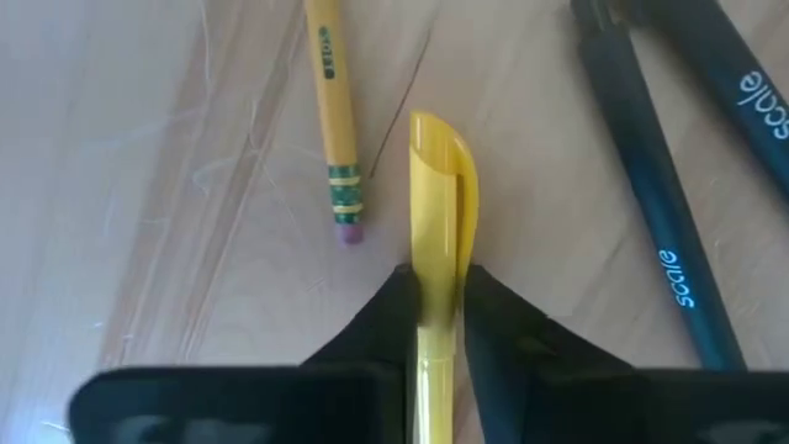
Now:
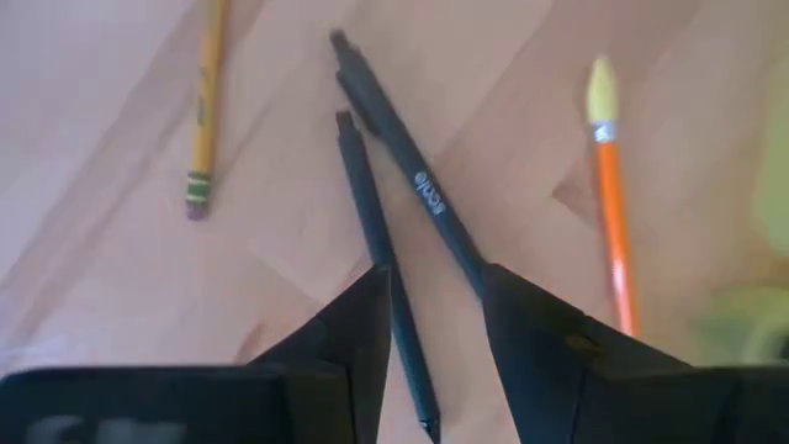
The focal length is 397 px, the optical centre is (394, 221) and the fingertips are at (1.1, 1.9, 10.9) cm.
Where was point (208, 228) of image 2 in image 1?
[375, 248]
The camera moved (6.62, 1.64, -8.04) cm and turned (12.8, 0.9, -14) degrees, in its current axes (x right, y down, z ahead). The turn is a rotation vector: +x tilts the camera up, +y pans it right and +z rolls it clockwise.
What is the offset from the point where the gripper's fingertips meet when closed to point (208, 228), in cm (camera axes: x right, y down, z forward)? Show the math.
Match in image 1: (375, 248)
Lens distortion: small
Without the rotation = (375, 248) rotated by (-12.8, -0.9, 14) degrees = (351, 333)
Disparity in x = 351 - 208 = 143 px
Pixels from centre = 351 - 394 = -43 px
Depth = (focal length * move right - pixels from centre * move ahead) / disparity = (397 * 6.62 - (-43) * (-8.04)) / 143 = (2628.14 - 345.72) / 143 = 2282.42 / 143 = 16.0 cm
Right of the camera = (x - centre x) * depth / focal length = (208 - 394) * 16.0 / 397 = -7.5 cm
Down from the camera = (y - centre y) * depth / focal length = (228 - 221) * 16.0 / 397 = 0.3 cm
From the fingertips = (right, down, depth) - fingertips = (-7.5, 0.3, 16.0) - (1.1, 1.9, 10.9) = (-8.6, -1.6, 5.1) cm
Would closing now pinch that exact spot? no
